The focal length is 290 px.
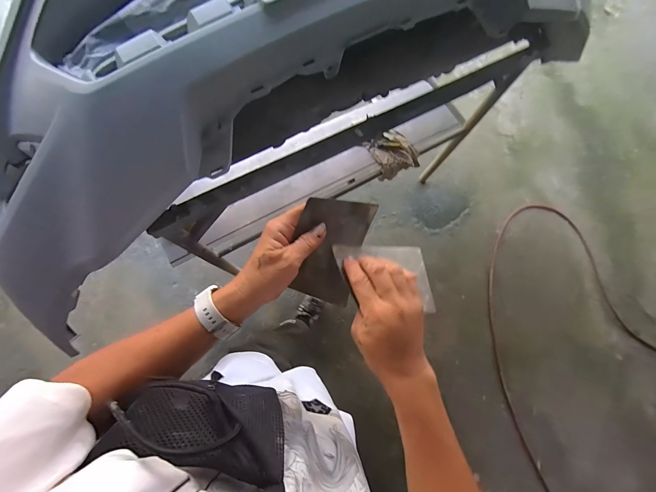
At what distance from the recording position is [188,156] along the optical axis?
0.468 meters

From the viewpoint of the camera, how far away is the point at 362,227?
1.257 feet

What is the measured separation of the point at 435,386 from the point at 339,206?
0.235 meters

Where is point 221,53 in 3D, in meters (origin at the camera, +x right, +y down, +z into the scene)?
(-0.162, -0.294, 0.437)

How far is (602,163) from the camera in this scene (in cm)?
149.8

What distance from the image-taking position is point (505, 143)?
1.632 m

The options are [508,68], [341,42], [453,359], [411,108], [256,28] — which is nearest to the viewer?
[256,28]

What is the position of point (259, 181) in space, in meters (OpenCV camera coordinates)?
(-0.159, -0.150, 0.663)

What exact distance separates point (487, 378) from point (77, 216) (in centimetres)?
163.4

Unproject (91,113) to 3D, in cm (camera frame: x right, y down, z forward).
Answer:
(-34.8, -19.5, 42.3)

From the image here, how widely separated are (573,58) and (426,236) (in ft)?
2.830

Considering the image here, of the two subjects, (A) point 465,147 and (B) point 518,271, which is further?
(A) point 465,147

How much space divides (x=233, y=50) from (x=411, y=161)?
830 mm

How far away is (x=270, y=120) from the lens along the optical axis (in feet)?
2.185

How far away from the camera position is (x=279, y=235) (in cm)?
33.1

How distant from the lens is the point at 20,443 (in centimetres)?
21.2

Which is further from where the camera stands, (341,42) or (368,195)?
(368,195)

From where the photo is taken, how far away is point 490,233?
1.503m

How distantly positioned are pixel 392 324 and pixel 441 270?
1293 mm

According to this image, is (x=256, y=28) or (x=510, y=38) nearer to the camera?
(x=256, y=28)

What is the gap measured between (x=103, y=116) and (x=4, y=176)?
1.082ft

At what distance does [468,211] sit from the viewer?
5.105 ft

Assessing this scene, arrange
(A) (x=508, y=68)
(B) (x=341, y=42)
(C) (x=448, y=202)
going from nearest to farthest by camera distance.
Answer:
(B) (x=341, y=42) → (A) (x=508, y=68) → (C) (x=448, y=202)
